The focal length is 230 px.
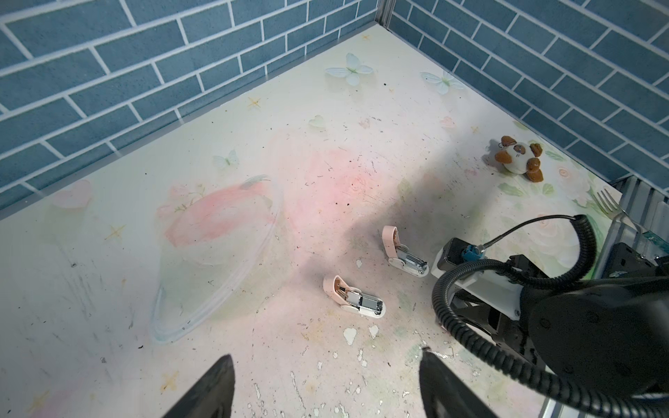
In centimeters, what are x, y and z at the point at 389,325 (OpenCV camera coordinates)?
(9.3, 13.4, 34.2)

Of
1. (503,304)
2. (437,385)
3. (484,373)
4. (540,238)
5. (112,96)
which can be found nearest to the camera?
(437,385)

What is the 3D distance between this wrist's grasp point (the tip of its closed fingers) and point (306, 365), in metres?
0.248

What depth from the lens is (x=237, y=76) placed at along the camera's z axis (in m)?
0.502

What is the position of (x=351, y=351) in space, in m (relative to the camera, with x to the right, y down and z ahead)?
(0.036, 0.160, 0.322)

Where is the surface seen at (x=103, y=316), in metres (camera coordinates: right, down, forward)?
(-0.290, 0.107, 0.305)

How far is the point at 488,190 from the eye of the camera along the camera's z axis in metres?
0.467

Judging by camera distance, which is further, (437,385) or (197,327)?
(197,327)

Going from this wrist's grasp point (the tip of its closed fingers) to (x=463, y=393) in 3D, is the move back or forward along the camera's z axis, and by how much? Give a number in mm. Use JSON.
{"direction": "back", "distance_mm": 24}

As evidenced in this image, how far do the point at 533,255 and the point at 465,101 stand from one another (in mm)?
367

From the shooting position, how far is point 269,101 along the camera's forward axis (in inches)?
19.43

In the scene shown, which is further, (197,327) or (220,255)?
(220,255)

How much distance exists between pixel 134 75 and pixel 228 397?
0.486 m

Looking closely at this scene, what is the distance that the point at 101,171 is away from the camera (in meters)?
0.386

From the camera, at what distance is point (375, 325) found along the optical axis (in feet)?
1.116

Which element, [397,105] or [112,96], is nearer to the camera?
[112,96]

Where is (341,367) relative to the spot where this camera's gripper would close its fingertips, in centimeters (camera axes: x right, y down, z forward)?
(2.2, 12.4, 22.0)

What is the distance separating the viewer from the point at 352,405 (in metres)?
0.298

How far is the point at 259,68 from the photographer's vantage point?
528mm

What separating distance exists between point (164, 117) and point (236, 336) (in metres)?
0.407

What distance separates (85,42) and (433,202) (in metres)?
0.568

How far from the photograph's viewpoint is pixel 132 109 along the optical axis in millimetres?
402

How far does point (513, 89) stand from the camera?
593 millimetres

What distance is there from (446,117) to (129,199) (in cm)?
64.3

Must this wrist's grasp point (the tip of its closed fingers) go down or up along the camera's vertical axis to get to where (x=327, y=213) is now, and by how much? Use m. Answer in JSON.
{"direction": "up", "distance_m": 0.072}

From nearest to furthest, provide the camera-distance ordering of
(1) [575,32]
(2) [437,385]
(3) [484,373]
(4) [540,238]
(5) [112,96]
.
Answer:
(2) [437,385]
(3) [484,373]
(5) [112,96]
(4) [540,238]
(1) [575,32]

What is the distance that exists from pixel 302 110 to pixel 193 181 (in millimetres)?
254
